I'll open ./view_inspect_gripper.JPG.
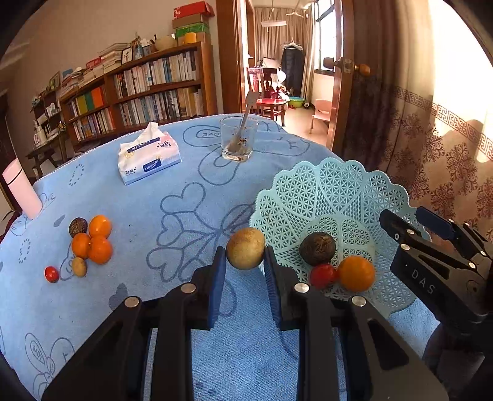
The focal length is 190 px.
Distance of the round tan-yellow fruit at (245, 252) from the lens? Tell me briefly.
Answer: Around 11.1 cm.
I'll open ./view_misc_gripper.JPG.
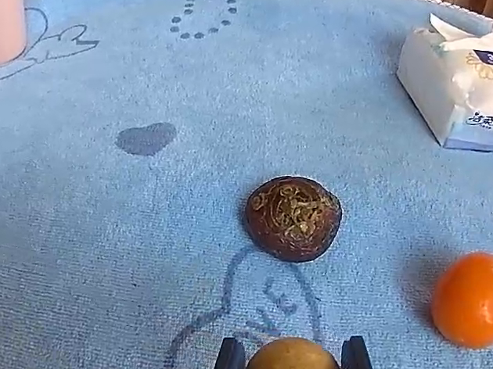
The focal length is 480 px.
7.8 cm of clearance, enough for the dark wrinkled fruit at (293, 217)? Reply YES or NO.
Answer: YES.
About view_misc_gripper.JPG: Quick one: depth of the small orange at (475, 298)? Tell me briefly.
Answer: Somewhere near 17.7 cm.
